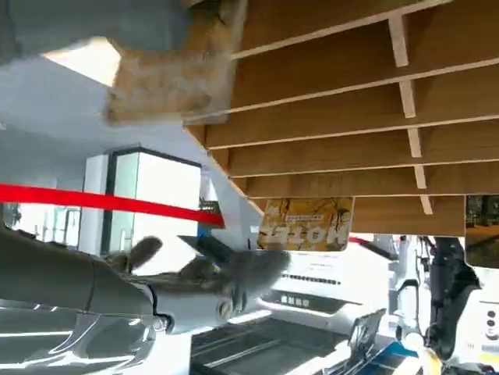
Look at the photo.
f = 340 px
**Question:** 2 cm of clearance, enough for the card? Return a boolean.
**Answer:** false

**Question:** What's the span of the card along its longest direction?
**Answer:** From one end to the other, the card is roughly 5.2 cm.

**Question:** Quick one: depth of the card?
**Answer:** The card appears at a camera distance of 19.5 cm.

